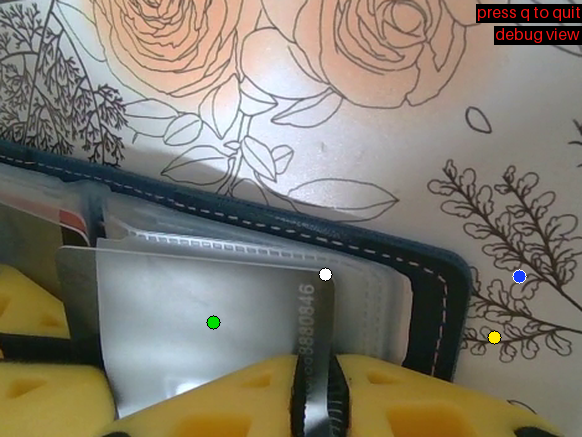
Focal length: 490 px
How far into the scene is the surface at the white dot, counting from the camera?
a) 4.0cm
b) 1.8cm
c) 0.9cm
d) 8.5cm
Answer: d
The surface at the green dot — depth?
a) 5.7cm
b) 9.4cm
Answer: b
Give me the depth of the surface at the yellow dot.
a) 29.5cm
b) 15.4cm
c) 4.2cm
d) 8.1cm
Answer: d
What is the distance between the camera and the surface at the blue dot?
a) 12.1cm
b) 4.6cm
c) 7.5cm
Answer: c
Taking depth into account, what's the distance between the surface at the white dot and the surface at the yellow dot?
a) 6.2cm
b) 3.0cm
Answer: b
